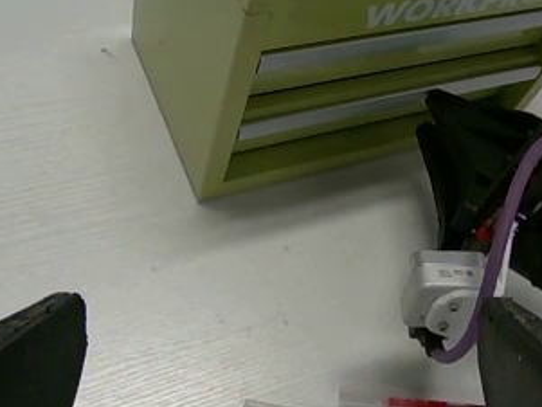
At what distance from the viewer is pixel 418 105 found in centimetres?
52.2

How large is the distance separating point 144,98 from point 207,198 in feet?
0.30

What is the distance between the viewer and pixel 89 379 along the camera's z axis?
0.41 m

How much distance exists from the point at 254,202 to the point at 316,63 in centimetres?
12.3

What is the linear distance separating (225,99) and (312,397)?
18.5 centimetres

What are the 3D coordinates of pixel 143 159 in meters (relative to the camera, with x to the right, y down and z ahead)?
(-0.087, -0.030, 0.489)

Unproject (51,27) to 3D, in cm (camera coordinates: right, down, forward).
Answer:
(-16.0, -12.8, 53.0)

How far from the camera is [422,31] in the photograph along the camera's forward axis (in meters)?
0.41

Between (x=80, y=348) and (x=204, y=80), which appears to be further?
(x=204, y=80)

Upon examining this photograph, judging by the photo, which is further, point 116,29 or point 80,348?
point 116,29

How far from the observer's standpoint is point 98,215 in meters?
0.46

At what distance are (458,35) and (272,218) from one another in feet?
0.56

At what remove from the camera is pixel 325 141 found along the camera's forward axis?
1.649 feet

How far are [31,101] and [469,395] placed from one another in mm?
353

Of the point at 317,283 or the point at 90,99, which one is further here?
the point at 90,99

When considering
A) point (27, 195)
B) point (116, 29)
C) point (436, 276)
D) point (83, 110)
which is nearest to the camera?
point (436, 276)

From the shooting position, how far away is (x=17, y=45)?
1.686 ft

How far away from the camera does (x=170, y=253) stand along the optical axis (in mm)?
458

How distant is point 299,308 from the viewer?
457mm

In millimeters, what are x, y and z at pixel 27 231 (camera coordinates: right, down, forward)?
(-150, 18, 444)

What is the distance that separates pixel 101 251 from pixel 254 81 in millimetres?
147

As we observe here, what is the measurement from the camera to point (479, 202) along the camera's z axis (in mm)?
385

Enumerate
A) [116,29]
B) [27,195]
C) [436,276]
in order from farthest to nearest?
[116,29] → [27,195] → [436,276]
